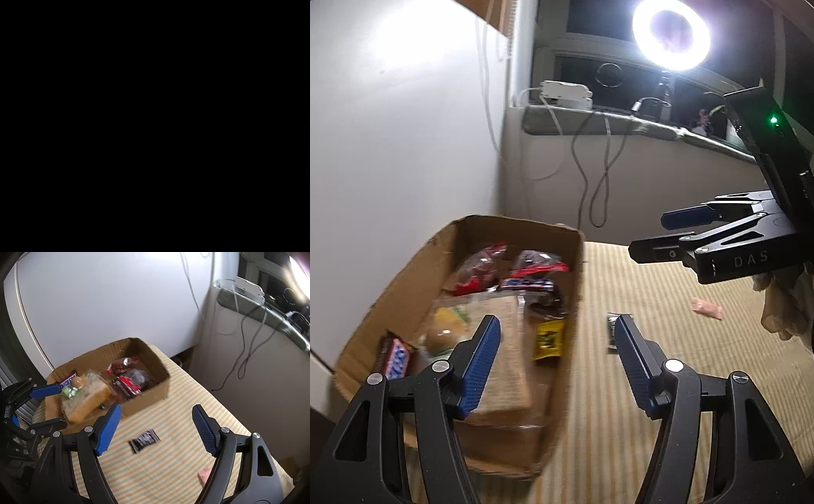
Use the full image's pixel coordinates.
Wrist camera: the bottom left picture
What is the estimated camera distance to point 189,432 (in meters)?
0.197

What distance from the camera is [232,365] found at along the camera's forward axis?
1.542 feet

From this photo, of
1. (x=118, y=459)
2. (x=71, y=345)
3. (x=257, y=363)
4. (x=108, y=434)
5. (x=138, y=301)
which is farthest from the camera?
(x=257, y=363)

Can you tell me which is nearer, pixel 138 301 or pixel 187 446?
pixel 187 446

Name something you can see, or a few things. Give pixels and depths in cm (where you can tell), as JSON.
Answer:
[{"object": "cardboard box", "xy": [147, 395], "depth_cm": 19.1}, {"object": "pink wrapper", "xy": [203, 474]}, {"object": "white curved panel", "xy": [96, 310], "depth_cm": 22.8}, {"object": "small black packet", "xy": [144, 440], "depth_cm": 18.3}, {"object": "big bread pack", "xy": [90, 399], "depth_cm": 19.3}]

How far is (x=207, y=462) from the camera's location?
154 millimetres

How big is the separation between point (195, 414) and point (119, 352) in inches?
10.25

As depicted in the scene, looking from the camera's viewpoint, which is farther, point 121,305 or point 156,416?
point 121,305

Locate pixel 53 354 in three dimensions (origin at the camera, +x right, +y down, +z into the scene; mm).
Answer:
(-255, -49, 214)

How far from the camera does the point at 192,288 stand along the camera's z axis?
33.9cm

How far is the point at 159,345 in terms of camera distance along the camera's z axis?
0.437m

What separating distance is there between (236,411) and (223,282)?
2.139ft

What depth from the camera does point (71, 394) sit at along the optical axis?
0.193m

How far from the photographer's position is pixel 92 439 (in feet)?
0.211

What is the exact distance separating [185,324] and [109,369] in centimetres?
35.4

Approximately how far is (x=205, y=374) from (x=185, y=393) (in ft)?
1.493

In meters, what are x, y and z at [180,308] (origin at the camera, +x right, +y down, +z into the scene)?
(0.089, -0.237, 0.375)

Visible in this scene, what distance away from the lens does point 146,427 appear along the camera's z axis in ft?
0.680
